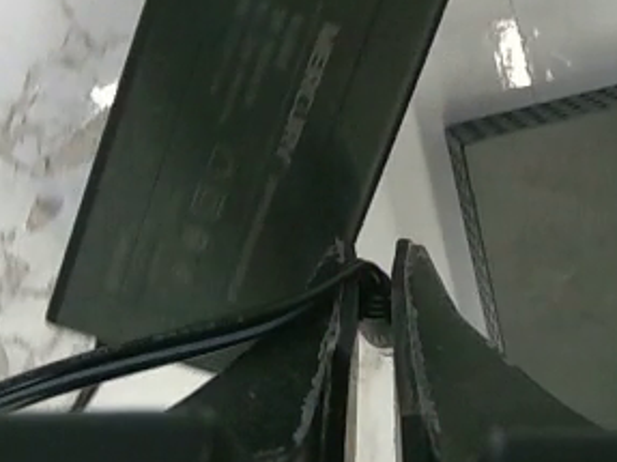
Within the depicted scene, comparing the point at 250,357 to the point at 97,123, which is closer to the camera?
the point at 250,357

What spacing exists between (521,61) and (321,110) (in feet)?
0.205

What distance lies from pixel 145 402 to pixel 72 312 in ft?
0.184

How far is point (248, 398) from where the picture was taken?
0.084m

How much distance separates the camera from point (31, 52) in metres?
0.206

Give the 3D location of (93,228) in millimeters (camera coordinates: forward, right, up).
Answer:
(181, -44, 1)

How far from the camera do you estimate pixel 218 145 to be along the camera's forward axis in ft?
0.576

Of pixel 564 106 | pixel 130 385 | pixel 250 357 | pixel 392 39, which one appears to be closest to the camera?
pixel 250 357

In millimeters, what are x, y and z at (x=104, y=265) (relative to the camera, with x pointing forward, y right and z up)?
(183, -43, -7)

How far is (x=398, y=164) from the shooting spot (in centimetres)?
21.4

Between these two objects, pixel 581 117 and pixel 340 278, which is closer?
pixel 340 278

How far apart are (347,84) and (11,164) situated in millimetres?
92

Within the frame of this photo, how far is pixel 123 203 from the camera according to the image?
17.9 cm

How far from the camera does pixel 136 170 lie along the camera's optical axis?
17.7cm

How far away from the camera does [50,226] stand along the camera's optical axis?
219mm

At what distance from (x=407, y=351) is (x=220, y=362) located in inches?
3.98

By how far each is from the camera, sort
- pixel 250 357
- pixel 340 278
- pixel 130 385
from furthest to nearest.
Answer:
1. pixel 130 385
2. pixel 340 278
3. pixel 250 357

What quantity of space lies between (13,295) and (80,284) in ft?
0.159

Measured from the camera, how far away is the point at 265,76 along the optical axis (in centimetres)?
17.1

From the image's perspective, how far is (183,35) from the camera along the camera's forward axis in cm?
16.9

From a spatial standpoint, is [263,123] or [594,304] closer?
[263,123]

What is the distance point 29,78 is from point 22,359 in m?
0.074

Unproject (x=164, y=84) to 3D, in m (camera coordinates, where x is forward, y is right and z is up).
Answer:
(0.172, -0.029, 0.030)
